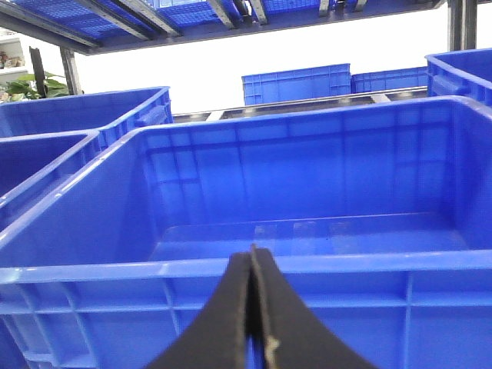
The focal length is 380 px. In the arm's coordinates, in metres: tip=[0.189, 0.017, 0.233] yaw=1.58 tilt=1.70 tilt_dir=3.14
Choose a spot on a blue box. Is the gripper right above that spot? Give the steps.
Blue box: pixel (307, 231)
Where the gripper would land: below the image
Gap right in the image ≈ 0.064 m
Gap up in the image ≈ 0.385 m
Image right, in the arm's axes = (cos(yaw), sin(yaw)) = (cos(1.58), sin(1.58)) = (-0.009, 1.000)
Image up, in the arm's axes = (-sin(yaw), cos(yaw)) = (-1.000, -0.009)
Move = gap right · image right + gap up · image up = 0.064 · (-0.009, 1.000) + 0.385 · (-1.000, -0.009) = (-0.386, 0.061) m
New position = tip + move = (0.189, 0.017) + (-0.386, 0.061) = (-0.197, 0.078) m
Distance to move = √((-0.386)² + 0.061²) = 0.391 m
Lined up (within 0.02 m)? 0.391 ≥ 0.02, so no
